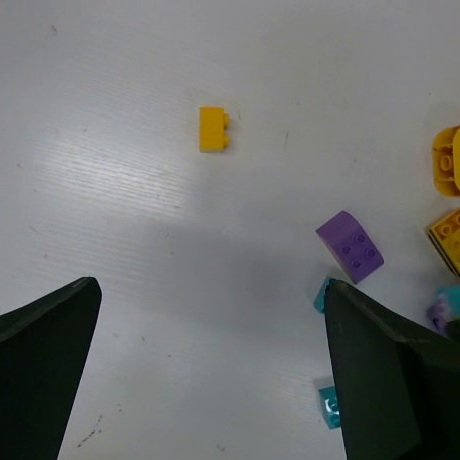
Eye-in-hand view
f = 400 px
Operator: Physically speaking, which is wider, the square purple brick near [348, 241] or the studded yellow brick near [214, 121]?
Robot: The square purple brick.
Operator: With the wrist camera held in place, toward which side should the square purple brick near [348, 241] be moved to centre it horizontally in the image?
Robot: Left.
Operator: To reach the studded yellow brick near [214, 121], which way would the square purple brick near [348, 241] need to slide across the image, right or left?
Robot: Left.
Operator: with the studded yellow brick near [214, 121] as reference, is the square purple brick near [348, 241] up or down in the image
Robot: Down.
